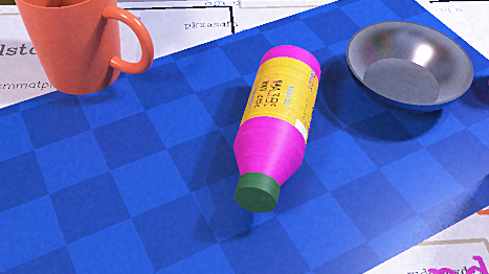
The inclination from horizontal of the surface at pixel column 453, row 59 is 63 degrees.
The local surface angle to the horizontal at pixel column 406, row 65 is 1 degree.
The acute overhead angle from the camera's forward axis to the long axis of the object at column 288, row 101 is 12 degrees.
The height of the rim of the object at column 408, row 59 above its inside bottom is 29 mm.
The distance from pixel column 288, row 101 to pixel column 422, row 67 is 164 mm.
